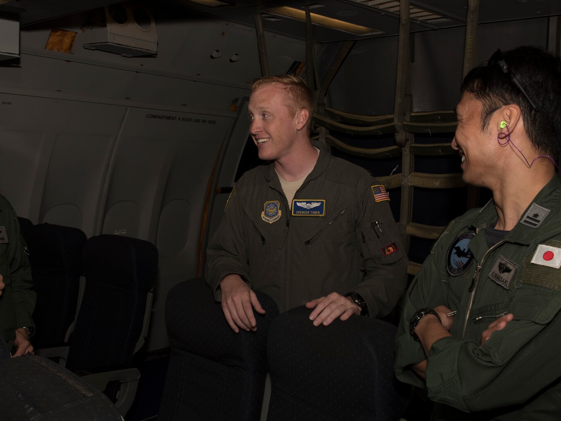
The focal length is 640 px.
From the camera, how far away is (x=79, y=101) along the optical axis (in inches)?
183

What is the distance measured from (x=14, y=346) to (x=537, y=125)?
8.29 ft

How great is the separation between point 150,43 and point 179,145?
1226 mm

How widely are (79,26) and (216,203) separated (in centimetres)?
236

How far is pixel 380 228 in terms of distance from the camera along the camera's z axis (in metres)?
2.73

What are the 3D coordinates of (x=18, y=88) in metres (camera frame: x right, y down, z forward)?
(-1.77, -0.83, 4.30)

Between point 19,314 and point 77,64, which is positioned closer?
point 19,314

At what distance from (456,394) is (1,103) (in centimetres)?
376

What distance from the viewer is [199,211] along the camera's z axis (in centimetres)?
615

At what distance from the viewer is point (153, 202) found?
567 centimetres

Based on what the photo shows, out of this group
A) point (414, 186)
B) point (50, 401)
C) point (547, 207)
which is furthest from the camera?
point (414, 186)

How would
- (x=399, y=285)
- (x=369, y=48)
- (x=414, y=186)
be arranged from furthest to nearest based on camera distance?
1. (x=369, y=48)
2. (x=414, y=186)
3. (x=399, y=285)

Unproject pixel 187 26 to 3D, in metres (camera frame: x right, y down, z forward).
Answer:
(-0.67, -1.33, 4.65)

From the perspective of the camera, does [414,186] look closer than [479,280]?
No

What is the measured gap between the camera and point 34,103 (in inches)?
175

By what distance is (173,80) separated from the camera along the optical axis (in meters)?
5.03

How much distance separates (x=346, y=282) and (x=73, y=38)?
269 cm

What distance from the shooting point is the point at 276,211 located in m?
2.81

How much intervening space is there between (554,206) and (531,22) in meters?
2.93

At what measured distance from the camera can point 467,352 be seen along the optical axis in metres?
1.54

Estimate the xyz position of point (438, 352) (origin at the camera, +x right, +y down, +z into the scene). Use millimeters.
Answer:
(394, 354, 1603)

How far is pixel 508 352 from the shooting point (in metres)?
1.48
